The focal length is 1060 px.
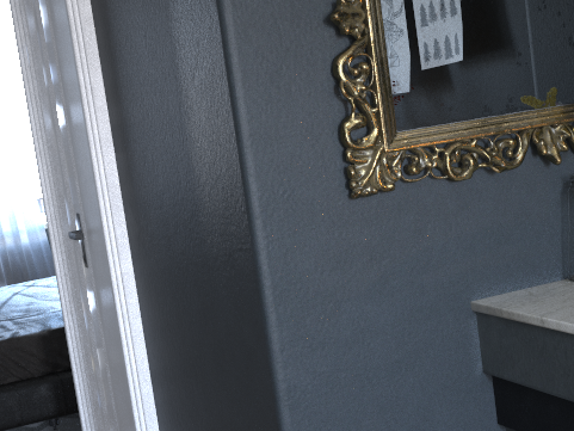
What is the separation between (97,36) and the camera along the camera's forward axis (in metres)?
3.16

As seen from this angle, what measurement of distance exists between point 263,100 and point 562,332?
779 millimetres

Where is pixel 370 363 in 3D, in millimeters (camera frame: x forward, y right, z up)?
(2347, 186, -329)

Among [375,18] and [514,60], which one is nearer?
[375,18]

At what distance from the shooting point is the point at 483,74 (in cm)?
240

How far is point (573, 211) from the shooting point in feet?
8.11

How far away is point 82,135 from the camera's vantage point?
372 centimetres

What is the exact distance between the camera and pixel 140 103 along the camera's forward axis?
2.86m

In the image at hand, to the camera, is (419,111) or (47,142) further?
(47,142)

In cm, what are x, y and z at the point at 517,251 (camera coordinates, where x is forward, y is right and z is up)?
(249, 54, -8)

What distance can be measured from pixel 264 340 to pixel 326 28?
2.24ft

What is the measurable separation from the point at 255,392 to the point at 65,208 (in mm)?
1935

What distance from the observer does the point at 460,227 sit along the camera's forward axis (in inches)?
95.3

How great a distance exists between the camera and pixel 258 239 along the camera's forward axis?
7.31ft

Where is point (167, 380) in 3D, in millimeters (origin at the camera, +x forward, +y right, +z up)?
(3103, -351, -485)

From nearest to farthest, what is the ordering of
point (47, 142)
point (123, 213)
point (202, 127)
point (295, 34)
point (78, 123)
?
point (295, 34) < point (202, 127) < point (123, 213) < point (78, 123) < point (47, 142)

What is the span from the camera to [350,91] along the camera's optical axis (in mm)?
2262

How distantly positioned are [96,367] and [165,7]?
2.00m

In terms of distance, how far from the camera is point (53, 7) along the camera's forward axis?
12.5 ft

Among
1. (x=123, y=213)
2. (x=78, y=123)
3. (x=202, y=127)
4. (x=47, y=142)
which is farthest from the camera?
(x=47, y=142)

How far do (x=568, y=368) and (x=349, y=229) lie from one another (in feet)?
1.78

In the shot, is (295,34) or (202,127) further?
(202,127)

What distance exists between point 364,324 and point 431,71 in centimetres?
58
